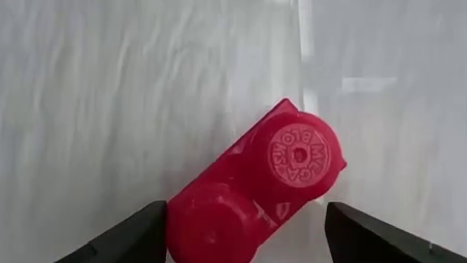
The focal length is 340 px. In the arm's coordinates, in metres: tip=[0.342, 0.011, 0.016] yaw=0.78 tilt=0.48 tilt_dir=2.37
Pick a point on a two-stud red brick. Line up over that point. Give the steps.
Two-stud red brick: at (252, 195)
Where the gripper would land: (246, 223)
Gap right in the image ~ 0.001 m
Gap up in the image ~ 0.008 m
Image right, in the arm's axes = (cos(yaw), sin(yaw)) = (cos(0.78), sin(0.78)) = (0.711, 0.703)
Image up, in the arm's axes = (-sin(yaw), cos(yaw)) = (-0.703, 0.711)
Move = gap right * image right + gap up * image up = 0.001 * (0.711, 0.703) + 0.008 * (-0.703, 0.711) = (-0.005, 0.006) m
Goal = tip + move = (0.342, 0.011) + (-0.005, 0.006) = (0.337, 0.017) m
Length of the move = sqrt((-0.005)**2 + 0.006**2) = 0.008 m
Lined up already (within 0.02 m)? 0.008 < 0.02, so yes
